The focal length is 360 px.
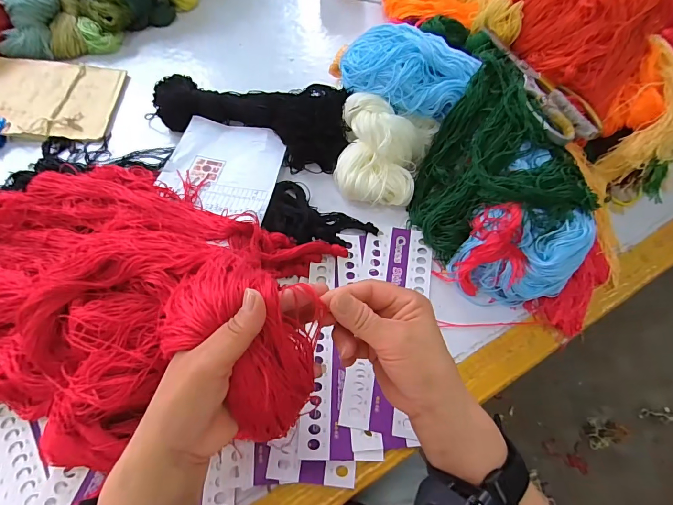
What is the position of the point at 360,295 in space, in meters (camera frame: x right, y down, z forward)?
(0.017, 0.030, 0.256)

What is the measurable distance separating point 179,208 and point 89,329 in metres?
0.169

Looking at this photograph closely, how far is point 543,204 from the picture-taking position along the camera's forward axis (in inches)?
15.71

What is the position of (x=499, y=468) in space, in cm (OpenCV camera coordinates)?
(10.7, 14.2, 23.7)

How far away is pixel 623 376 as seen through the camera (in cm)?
111.8

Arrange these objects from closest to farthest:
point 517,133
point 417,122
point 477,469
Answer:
1. point 477,469
2. point 517,133
3. point 417,122

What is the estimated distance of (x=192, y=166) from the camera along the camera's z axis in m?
0.487

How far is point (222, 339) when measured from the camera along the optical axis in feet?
0.698

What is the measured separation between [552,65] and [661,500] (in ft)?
3.842

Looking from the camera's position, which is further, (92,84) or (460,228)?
(92,84)

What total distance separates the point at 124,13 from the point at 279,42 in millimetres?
257

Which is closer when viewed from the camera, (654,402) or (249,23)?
(249,23)

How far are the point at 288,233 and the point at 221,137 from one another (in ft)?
0.630

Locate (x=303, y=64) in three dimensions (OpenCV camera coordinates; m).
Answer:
(-0.057, -0.320, 0.613)

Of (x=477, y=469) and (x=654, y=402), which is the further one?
(x=654, y=402)

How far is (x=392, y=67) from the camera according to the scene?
45.6 cm

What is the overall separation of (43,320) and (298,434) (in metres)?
0.266

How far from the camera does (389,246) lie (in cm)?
46.2

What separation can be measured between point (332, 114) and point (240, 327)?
368 mm

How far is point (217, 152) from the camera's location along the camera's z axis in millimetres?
504

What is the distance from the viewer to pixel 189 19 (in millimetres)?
664

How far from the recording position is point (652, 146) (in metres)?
0.452

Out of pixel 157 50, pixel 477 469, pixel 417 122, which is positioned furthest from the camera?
pixel 157 50
